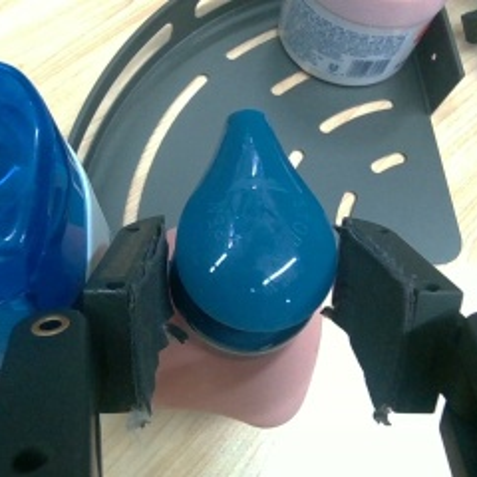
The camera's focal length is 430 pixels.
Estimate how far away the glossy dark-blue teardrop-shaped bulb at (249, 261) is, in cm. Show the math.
Physical size ≈ 4.4 cm
Endpoints: (210, 341), (295, 170)
Size in the image = √((295 - 210)² + (341 - 170)²) = 191 px
Depth = focal length · physical size / size in the image = 430 · 4.4 / 191 = 9.9 cm
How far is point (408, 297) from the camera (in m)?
0.075
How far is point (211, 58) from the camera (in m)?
0.287
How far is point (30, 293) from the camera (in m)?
0.070
